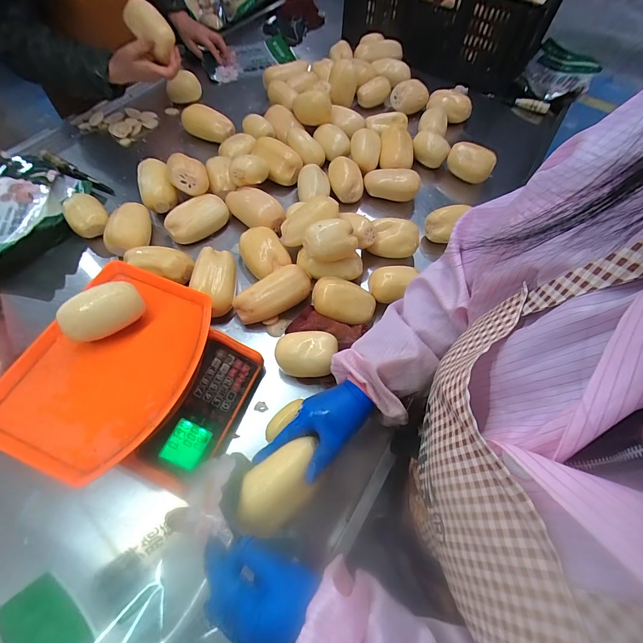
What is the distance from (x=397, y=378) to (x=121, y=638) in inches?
16.03

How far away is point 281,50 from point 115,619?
52.25 inches

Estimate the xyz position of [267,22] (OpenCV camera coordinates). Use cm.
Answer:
(-17.0, -94.1, 104.9)

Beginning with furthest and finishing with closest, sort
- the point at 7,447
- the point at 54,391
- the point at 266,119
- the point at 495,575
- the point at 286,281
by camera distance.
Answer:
the point at 266,119, the point at 286,281, the point at 54,391, the point at 7,447, the point at 495,575

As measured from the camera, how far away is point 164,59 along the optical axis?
729 mm

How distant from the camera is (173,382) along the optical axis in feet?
1.50

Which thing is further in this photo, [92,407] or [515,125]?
[515,125]

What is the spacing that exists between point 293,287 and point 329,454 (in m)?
0.31

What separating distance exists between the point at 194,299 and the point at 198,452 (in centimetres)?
22.8

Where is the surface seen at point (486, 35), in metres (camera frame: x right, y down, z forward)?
(0.446, -0.772, 0.900)

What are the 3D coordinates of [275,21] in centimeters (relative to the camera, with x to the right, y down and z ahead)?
(-14.4, -94.6, 104.9)

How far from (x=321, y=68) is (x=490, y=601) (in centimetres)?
112.4

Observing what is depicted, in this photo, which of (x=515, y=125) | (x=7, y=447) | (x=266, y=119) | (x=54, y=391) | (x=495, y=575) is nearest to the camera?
(x=495, y=575)

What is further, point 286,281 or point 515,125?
point 515,125

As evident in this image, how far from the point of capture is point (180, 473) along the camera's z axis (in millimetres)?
471

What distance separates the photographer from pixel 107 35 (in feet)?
2.39

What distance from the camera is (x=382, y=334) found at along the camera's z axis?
1.428ft

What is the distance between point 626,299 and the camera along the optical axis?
175 mm

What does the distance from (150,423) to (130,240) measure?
385 millimetres

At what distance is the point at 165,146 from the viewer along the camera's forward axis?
2.833 ft

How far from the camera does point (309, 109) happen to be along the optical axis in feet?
2.53

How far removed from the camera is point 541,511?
17.9cm

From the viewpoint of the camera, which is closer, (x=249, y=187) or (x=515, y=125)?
(x=249, y=187)
